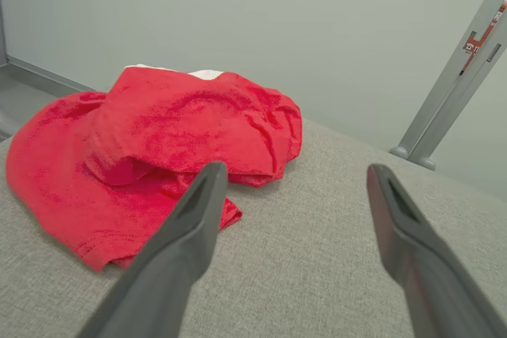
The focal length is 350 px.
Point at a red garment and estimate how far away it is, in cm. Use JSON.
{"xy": [111, 152], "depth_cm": 23.9}
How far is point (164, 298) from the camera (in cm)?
6.9
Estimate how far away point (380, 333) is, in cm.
23.1
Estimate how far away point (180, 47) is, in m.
0.777
